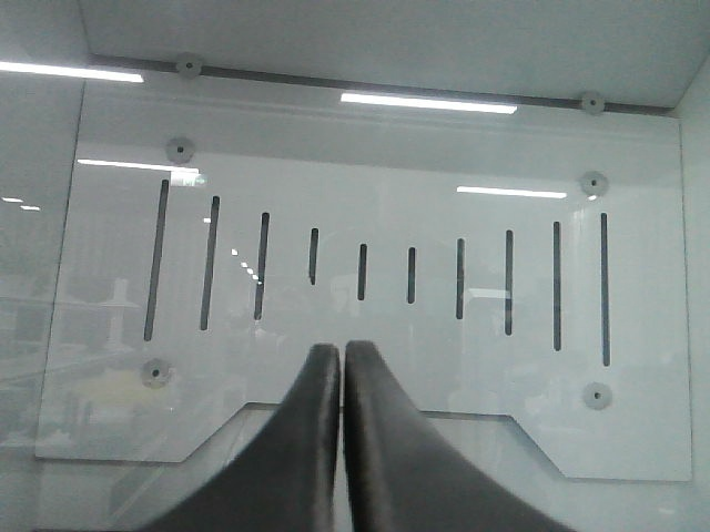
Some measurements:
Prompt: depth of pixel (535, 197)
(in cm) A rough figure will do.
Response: Around 114cm.

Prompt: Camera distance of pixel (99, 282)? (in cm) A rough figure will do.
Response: Estimated at 103cm.

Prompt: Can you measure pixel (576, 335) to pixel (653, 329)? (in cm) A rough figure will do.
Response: Best guess: 17cm.

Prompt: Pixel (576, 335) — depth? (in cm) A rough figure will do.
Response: Roughly 111cm.

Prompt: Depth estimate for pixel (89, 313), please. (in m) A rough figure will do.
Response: I'd say 1.02m.

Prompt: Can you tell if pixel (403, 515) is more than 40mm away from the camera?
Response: Yep

